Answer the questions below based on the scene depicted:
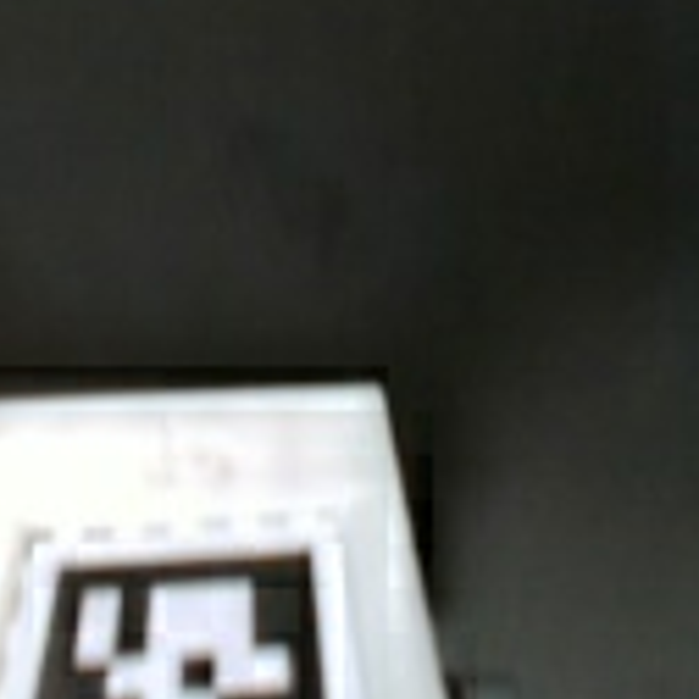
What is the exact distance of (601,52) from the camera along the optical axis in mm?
85

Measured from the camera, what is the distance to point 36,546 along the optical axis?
0.223ft

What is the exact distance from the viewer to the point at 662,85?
0.283ft

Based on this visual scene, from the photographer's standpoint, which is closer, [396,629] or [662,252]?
[396,629]

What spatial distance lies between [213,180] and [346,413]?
0.73 inches

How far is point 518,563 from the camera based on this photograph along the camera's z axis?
0.095 m

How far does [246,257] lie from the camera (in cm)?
8.6

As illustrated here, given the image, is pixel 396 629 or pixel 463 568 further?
pixel 463 568

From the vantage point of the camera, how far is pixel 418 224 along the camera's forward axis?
87mm

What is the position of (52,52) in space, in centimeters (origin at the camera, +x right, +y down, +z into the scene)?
(-2.8, -1.6, 8.0)

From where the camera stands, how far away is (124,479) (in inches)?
2.88

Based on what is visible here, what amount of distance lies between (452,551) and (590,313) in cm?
2.0

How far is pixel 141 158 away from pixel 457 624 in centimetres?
4.3

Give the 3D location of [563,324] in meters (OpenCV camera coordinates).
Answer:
(0.021, -0.001, 0.090)

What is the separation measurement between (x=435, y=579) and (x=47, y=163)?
0.047 meters

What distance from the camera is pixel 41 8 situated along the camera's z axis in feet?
0.260

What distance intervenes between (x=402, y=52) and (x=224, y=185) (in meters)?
0.018

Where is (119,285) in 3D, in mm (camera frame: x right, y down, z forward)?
(-23, -4, 85)

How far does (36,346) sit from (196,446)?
0.021 meters

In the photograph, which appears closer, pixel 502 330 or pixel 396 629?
pixel 396 629

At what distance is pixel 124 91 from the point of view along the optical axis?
3.21 inches
